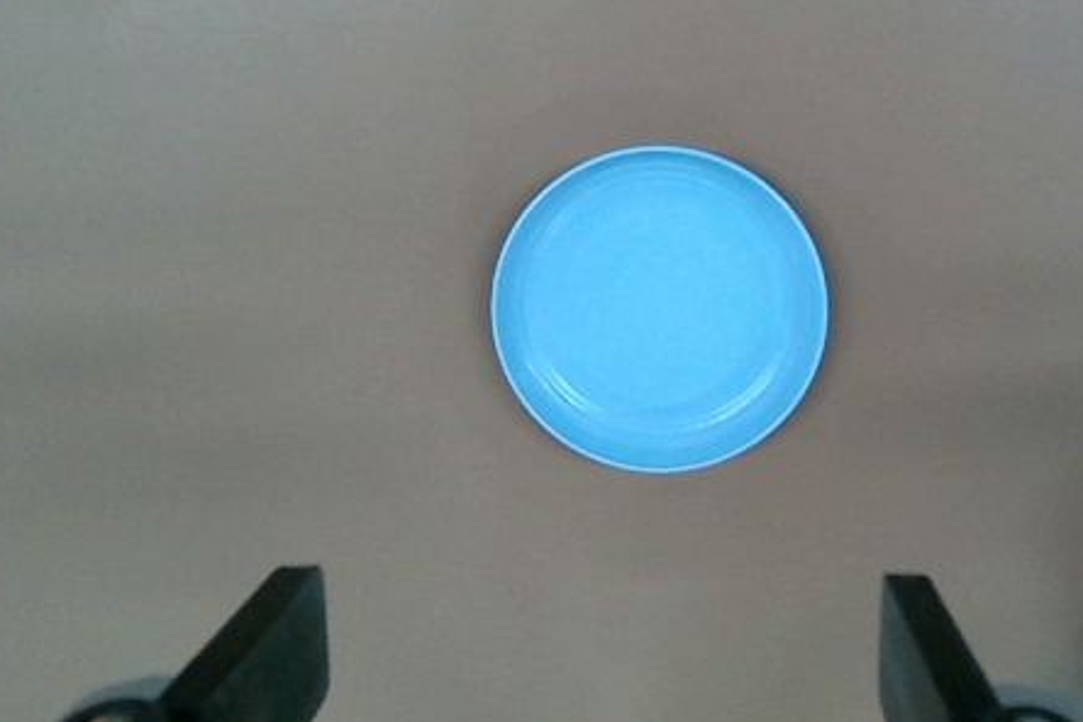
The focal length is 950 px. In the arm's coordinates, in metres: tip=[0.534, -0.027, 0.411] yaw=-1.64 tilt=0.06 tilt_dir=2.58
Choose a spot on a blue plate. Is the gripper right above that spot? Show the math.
Blue plate: at (659, 279)
Spot straight below the gripper: (667, 239)
Offset right in the picture ≈ -0.004 m
Offset up in the picture ≈ -0.024 m
Picture right, in the arm's axes = (cos(yaw), sin(yaw)) = (cos(-1.64), sin(-1.64)) = (-0.069, -0.998)
Picture up, in the arm's axes = (-sin(yaw), cos(yaw)) = (0.998, -0.069)
Move = offset right × picture right + offset up × picture up = -0.004 × (-0.069, -0.998) + (-0.024) × (0.998, -0.069) = (-0.024, 0.006) m
Target = tip + move = (0.534, -0.027) + (-0.024, 0.006) = (0.510, -0.021) m
Length of the move = √((-0.024)² + 0.006²) = 0.025 m
Lined up (within 0.02 m)? 0.025 ≥ 0.02, so no
